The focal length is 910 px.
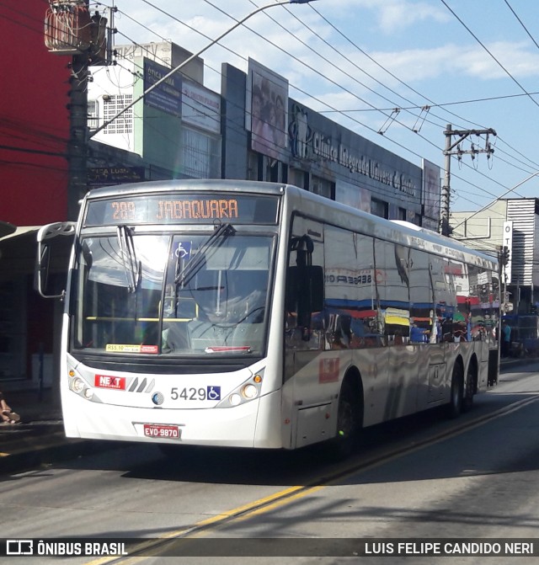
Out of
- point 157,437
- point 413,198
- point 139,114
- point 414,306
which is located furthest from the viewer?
point 413,198

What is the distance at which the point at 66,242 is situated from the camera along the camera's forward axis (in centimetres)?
1478

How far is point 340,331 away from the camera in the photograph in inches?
429

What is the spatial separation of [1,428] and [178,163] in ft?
49.6

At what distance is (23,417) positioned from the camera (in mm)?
14320

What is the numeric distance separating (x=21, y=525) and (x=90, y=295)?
281cm

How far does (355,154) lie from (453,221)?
31703mm

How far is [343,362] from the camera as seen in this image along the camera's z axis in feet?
35.8

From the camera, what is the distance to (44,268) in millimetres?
9883

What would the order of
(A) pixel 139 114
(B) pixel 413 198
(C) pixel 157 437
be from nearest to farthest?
(C) pixel 157 437 → (A) pixel 139 114 → (B) pixel 413 198

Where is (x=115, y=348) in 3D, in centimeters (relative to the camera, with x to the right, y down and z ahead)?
(-161, 69, 955)

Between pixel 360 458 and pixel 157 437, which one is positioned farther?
pixel 360 458

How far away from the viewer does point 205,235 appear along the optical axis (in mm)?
9453

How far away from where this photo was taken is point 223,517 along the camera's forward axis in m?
7.94

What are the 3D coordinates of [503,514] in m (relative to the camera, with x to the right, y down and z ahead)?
(2.13, 2.11, 8.31)

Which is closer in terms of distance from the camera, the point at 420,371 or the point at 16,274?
the point at 420,371

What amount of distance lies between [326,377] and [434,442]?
3805 millimetres

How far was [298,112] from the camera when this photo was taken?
34531mm

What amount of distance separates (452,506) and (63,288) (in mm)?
10772

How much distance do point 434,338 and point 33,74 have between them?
35.4ft

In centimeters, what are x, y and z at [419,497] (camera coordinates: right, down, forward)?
(149, 213, 904)

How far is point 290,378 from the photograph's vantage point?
9.32 meters
